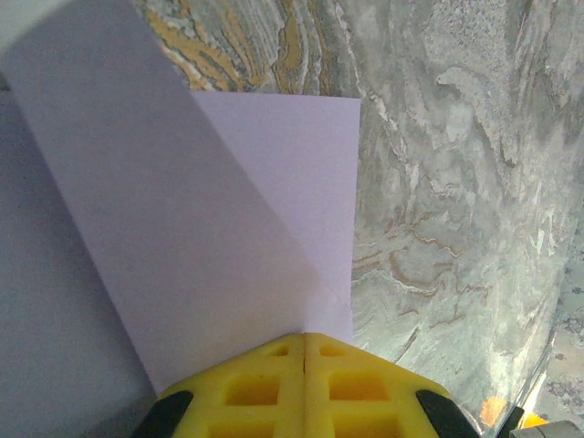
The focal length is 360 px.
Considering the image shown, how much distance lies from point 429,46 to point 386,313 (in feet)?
0.29

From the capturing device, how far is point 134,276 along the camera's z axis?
59 mm

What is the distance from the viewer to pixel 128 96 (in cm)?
5.3

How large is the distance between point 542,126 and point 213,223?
9.85 inches

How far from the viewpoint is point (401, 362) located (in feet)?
0.48

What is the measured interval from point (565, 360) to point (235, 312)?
701 millimetres

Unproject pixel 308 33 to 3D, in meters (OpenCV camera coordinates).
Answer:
(0.003, -0.039, 0.075)

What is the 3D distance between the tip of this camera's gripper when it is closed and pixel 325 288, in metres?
0.02

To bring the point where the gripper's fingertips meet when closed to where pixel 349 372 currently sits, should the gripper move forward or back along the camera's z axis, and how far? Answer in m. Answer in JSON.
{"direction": "back", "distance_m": 0.022}

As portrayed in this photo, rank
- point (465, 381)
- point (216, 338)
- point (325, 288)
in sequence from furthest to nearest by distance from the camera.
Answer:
point (465, 381) → point (325, 288) → point (216, 338)

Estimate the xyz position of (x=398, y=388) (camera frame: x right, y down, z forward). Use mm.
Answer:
(18, 30, 64)

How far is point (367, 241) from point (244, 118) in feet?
0.19

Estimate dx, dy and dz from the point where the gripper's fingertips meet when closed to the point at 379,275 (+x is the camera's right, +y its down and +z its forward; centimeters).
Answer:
(2.6, -1.7, 2.5)

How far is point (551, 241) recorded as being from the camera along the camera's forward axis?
357 mm

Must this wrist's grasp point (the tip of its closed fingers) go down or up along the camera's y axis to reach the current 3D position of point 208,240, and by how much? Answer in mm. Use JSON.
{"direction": "up", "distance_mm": 31}

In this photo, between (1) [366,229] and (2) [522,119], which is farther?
(2) [522,119]

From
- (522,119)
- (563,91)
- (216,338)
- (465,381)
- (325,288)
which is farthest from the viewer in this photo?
(563,91)

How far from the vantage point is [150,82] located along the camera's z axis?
0.180 feet

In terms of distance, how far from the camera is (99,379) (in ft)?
0.19

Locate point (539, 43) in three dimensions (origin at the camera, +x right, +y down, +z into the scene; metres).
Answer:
(0.132, -0.096, 0.192)

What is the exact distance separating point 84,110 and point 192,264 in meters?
0.03

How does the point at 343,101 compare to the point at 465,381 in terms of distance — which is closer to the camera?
the point at 343,101

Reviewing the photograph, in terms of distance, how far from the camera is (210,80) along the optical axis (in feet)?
0.20

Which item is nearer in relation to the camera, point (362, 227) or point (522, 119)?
point (362, 227)

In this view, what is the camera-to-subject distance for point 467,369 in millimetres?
227

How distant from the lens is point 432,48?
0.368 feet
